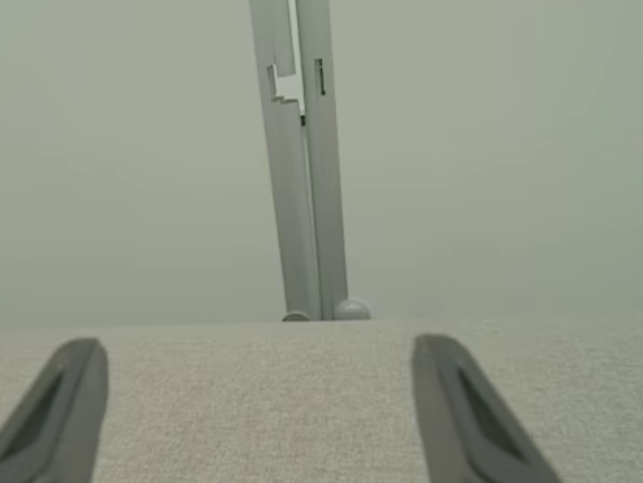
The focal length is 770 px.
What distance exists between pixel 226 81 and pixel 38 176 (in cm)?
23.7

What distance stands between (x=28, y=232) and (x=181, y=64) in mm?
263

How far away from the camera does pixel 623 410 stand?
1.280 feet

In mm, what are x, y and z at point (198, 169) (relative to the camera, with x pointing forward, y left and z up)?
(805, 129, 75)

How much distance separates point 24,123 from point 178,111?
17.2 centimetres

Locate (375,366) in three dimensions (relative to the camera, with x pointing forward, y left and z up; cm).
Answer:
(44.8, -3.1, -7.3)

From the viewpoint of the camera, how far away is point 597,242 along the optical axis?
79.9 cm

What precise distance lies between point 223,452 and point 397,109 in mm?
485

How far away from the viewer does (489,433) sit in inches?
3.66

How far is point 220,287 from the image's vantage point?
2.772 ft

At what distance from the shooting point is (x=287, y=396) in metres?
0.417

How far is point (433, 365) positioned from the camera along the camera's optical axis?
0.102 meters

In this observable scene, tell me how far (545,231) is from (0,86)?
0.581 meters

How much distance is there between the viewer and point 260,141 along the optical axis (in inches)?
31.14

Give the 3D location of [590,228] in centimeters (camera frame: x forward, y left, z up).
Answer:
(79.4, -26.3, 1.1)

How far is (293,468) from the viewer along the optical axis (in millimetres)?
352

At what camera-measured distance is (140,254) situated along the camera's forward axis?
842 mm

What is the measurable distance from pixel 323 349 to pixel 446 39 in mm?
387
